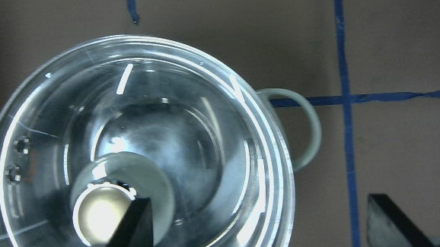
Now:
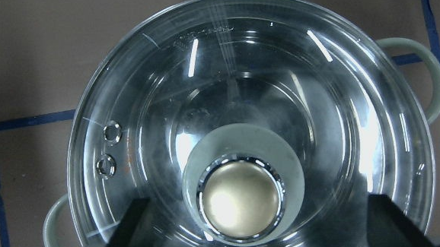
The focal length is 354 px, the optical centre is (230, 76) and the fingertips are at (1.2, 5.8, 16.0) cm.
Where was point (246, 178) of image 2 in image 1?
[113, 200]
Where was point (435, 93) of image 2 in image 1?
[309, 140]
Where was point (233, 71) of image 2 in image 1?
[157, 95]
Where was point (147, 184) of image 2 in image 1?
[65, 188]
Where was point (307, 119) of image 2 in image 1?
[216, 147]
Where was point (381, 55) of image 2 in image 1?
[261, 106]
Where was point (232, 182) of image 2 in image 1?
[102, 202]
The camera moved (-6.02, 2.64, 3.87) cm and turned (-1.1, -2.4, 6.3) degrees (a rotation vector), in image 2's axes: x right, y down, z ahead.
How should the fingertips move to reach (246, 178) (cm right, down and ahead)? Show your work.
In image 1: (113, 200)
Lens distortion: small
Corrected for the turn = (113, 200) rotated by (1.1, 2.4, -6.3) degrees = (144, 202)
Parallax in x = 144 - 246 = -102 px
Pixels from centre = 144 - 230 = -86 px
Depth = (focal length × move right - pixels from centre × move ahead) / parallax = (354 × (-6.02) - (-86) × 3.87) / (-102) = (-2131.08 - (-332.82)) / (-102) = -1798.26 / (-102) = 17.6 cm
Right of the camera = (x - centre x) × depth / focal length = (246 - 230) × 17.6 / 354 = 0.8 cm
Down from the camera = (y - centre y) × depth / focal length = (178 - 76) × 17.6 / 354 = 5.1 cm
From the fingertips = (right, down, depth) - fingertips = (0.8, 5.1, 17.6) - (1.2, 5.8, 16.0) = (-0.4, -0.7, 1.6) cm
Would the fingertips close on that exact spot? no
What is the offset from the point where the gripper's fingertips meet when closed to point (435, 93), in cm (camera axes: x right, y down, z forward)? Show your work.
In image 1: (309, 140)
Lens distortion: small
Corrected for the turn = (309, 140) rotated by (1.1, 2.4, -6.3) degrees = (331, 124)
Parallax in x = 331 - 435 = -104 px
Pixels from centre = 331 - 230 = 101 px
Depth = (focal length × move right - pixels from centre × move ahead) / parallax = (354 × (-6.02) - 101 × 3.87) / (-104) = (-2131.08 - 390.87) / (-104) = -2521.95 / (-104) = 24.2 cm
Right of the camera = (x - centre x) × depth / focal length = (435 - 230) × 24.2 / 354 = 14.0 cm
Down from the camera = (y - centre y) × depth / focal length = (93 - 76) × 24.2 / 354 = 1.2 cm
From the fingertips = (right, down, depth) - fingertips = (14.0, 1.2, 24.2) - (1.2, 5.8, 16.0) = (12.8, -4.6, 8.2) cm
Would the fingertips close on that exact spot? no
